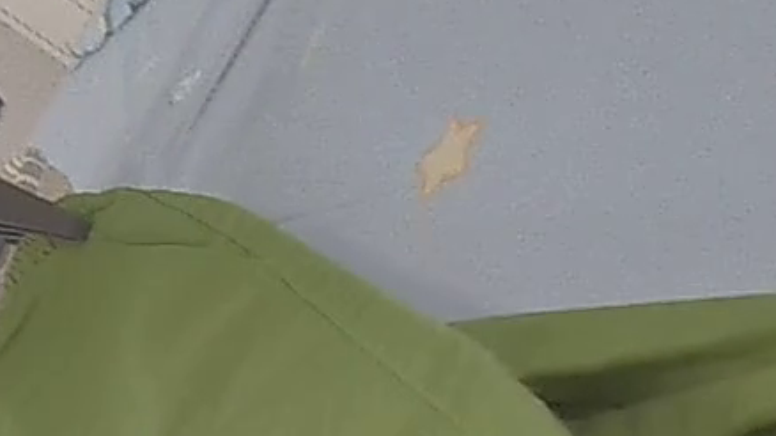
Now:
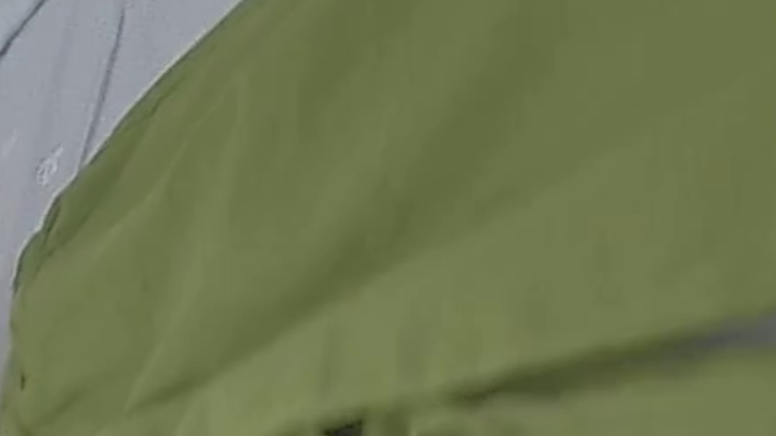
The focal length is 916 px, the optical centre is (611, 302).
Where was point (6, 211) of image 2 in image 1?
[132, 121]
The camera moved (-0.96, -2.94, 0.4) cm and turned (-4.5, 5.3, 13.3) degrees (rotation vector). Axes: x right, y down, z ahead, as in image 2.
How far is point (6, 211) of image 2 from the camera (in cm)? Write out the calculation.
Match in image 1: (132, 121)
Lens distortion: too large to triangulate
Depth ≈ 69.6 cm
